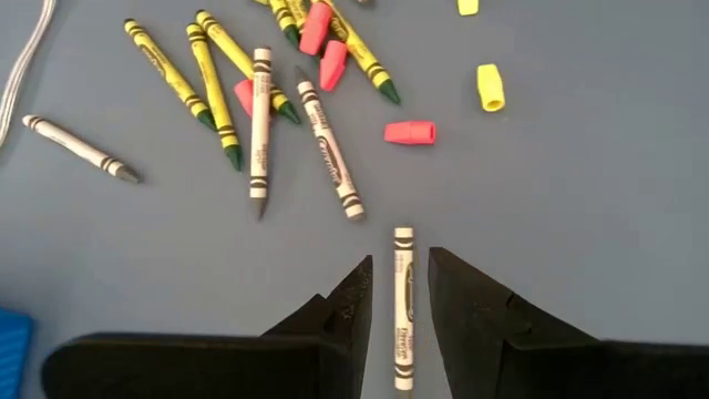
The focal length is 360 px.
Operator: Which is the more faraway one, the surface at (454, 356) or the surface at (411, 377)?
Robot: The surface at (411, 377).
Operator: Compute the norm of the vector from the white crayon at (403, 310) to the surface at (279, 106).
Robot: 4.8 inches.
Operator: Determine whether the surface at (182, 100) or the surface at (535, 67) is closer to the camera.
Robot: The surface at (535, 67).
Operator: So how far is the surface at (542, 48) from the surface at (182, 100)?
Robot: 7.7 inches.
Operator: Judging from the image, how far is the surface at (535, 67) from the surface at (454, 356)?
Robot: 6.1 inches.
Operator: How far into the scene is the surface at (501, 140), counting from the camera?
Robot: 7.0 inches.
